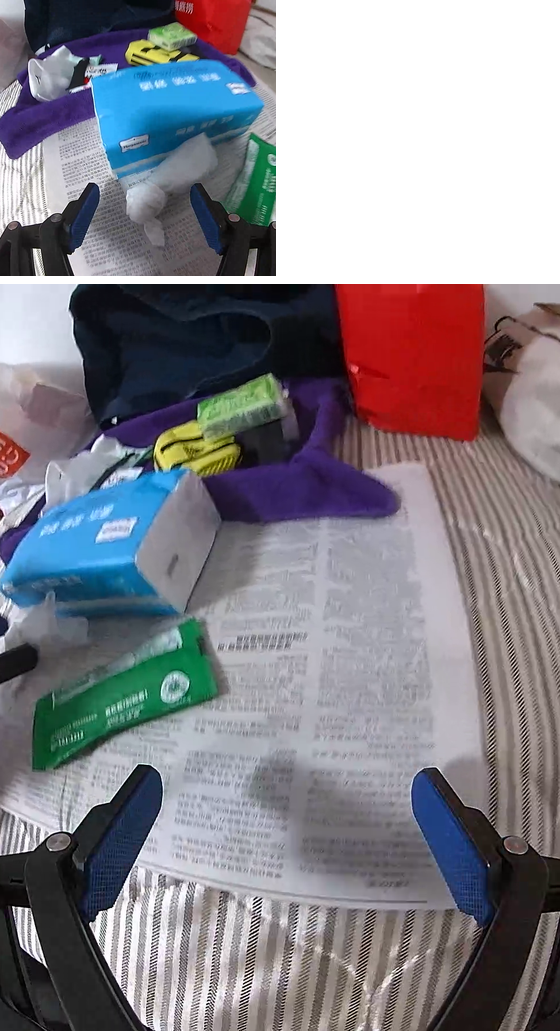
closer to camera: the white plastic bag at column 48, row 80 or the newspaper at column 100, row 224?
newspaper
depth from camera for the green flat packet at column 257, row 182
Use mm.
122
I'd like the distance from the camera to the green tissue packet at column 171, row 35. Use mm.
214
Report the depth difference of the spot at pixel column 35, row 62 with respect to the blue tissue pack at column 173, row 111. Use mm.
76
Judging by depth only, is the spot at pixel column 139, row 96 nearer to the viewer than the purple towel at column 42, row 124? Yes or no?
Yes.
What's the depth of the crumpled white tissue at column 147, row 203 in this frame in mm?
100
